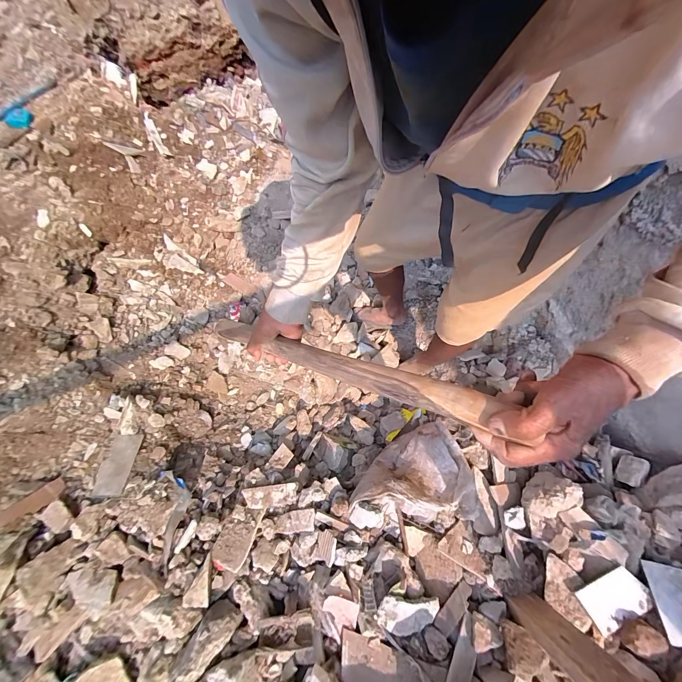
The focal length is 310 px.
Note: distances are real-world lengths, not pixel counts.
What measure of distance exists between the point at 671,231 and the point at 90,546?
139.2cm

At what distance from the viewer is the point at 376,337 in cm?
120.4

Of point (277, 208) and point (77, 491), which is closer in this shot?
point (77, 491)

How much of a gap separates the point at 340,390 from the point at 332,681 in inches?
26.79

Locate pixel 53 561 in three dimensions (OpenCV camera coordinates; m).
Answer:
(-0.636, 0.489, 0.680)

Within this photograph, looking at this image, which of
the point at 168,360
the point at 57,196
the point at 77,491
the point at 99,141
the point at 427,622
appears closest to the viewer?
the point at 427,622

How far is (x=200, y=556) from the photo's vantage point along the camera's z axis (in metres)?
0.699

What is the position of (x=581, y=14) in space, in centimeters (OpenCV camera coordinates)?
(7.6, -10.4, 9.7)

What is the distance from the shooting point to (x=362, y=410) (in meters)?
1.054

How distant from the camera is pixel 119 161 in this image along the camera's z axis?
1.292m

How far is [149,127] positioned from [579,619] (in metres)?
2.193

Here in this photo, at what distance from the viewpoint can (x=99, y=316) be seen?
1.040 metres

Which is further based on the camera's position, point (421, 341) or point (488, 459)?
point (421, 341)

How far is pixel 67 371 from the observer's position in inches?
34.36

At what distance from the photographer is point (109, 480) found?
77.6cm

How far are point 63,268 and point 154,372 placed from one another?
495 millimetres

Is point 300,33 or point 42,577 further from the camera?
point 42,577

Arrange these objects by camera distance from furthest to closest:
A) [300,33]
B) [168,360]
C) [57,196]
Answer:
[57,196]
[168,360]
[300,33]

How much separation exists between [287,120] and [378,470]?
74.1cm

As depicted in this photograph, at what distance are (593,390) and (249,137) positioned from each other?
5.332 feet

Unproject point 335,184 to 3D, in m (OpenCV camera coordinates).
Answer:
(-0.007, -0.198, 0.388)

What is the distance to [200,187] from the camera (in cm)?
128.8

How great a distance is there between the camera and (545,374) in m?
1.019
